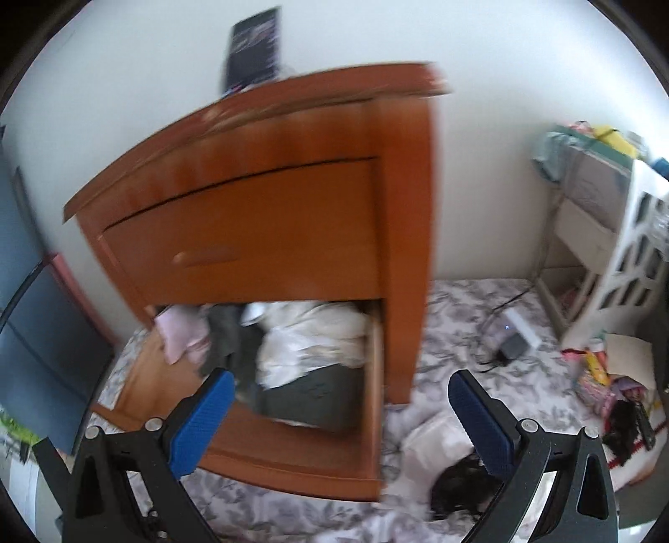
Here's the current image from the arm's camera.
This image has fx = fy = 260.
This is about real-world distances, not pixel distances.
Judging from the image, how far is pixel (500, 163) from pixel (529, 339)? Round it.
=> 41 cm
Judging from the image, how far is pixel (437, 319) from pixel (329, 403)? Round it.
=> 41 cm
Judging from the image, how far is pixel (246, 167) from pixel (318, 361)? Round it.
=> 21 cm
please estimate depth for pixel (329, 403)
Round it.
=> 26 cm
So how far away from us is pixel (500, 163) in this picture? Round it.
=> 46 cm
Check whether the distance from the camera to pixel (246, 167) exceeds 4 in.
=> yes
